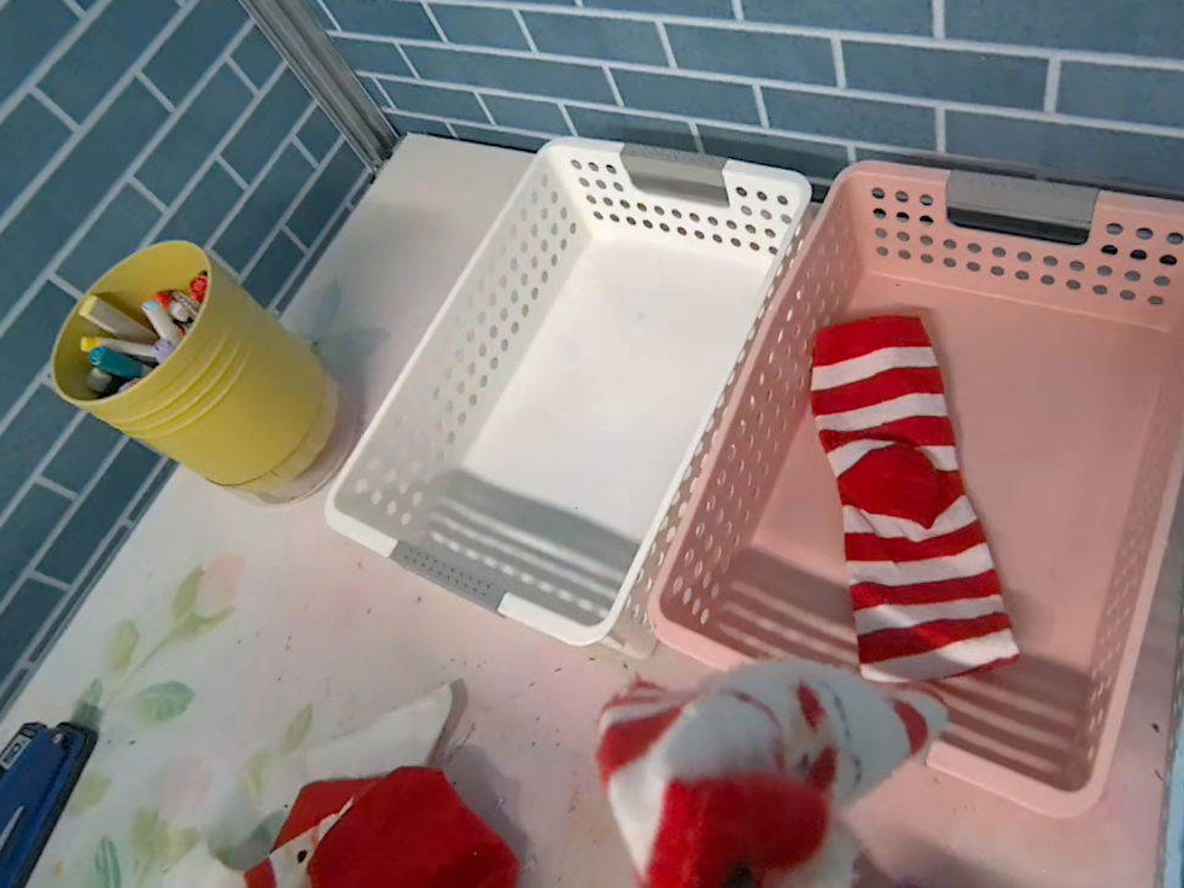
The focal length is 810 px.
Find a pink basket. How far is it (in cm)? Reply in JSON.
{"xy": [1074, 325], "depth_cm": 50.5}
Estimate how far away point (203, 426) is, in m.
0.524
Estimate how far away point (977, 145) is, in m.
0.512
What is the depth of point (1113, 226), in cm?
45.6
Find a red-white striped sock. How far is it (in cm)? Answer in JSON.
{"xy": [929, 611], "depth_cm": 42.9}
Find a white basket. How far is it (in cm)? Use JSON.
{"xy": [528, 445], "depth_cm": 57.4}
